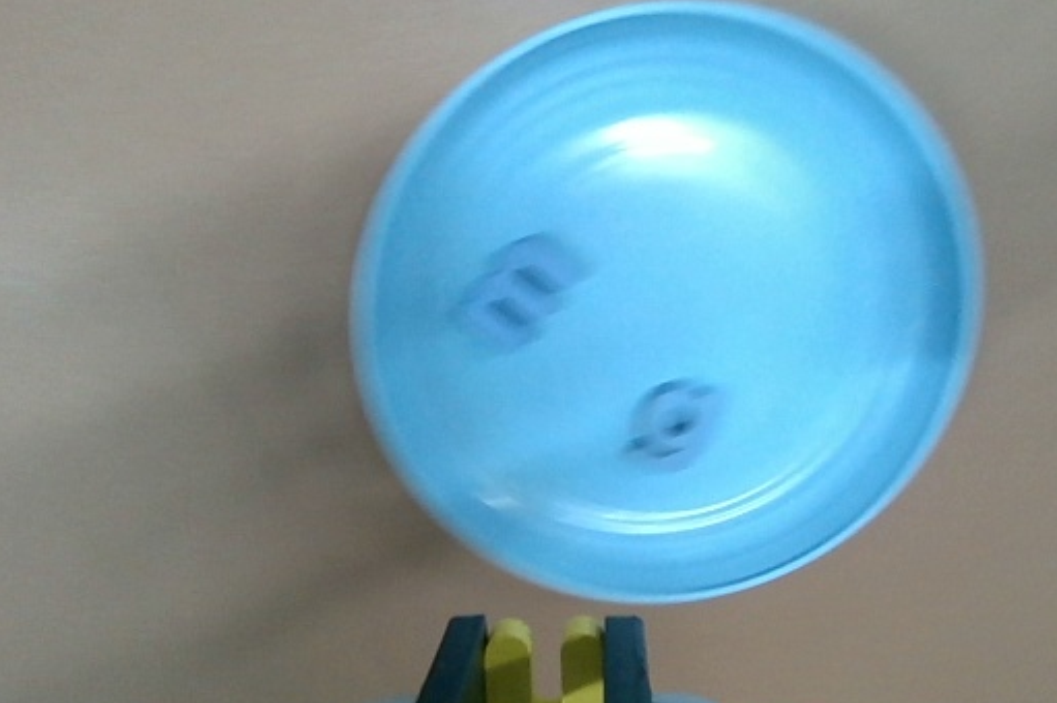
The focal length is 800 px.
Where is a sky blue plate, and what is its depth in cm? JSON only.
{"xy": [665, 315], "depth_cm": 27.2}
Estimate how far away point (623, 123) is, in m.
0.249
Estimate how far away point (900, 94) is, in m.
0.259
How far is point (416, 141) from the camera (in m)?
0.233
